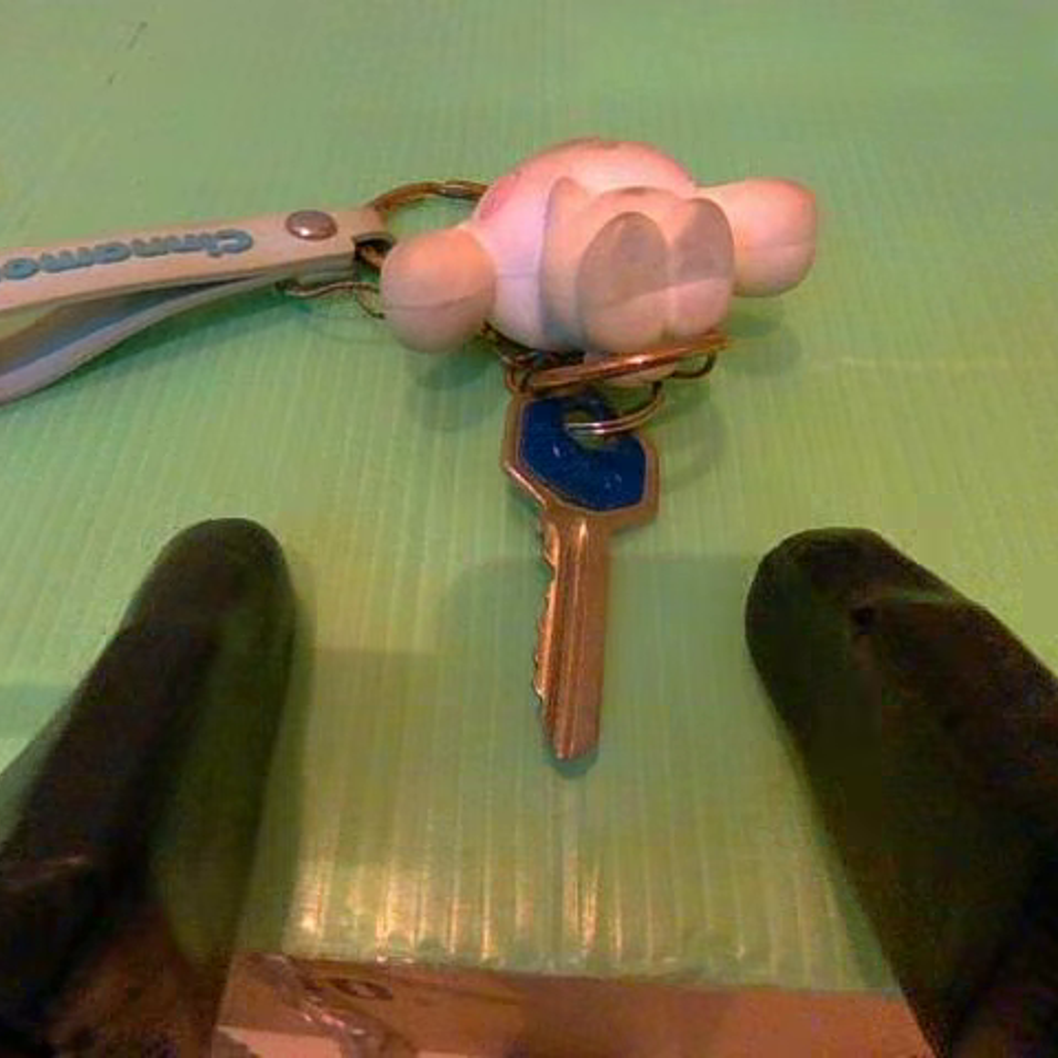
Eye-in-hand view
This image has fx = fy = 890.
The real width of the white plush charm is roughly 2.6 cm.
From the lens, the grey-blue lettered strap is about 12.2 cm away.
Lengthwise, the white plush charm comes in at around 5.2 cm.
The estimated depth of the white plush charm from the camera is 9.7 cm.
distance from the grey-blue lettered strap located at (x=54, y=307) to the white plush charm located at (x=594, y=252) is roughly 7.4 cm
